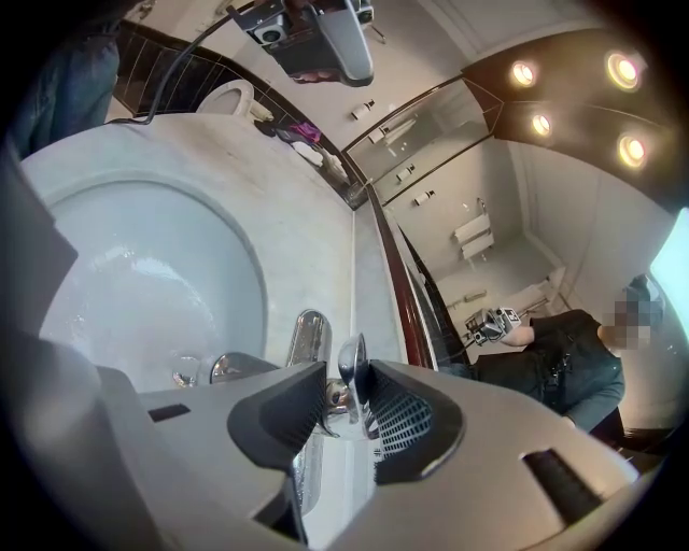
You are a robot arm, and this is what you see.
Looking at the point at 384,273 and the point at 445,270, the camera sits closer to the point at 384,273.
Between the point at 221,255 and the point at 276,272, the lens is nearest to the point at 221,255.
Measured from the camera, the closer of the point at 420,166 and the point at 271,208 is the point at 271,208.
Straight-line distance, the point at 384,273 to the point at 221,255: 0.293 m.
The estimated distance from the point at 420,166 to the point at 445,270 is 1.090 m.
